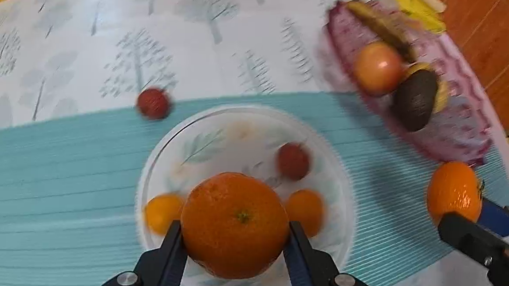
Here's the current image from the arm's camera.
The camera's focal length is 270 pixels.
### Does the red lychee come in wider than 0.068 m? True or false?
False.

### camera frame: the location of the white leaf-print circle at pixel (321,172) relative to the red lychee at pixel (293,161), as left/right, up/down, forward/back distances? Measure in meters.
right 0.03, down 0.01 and forward 0.02

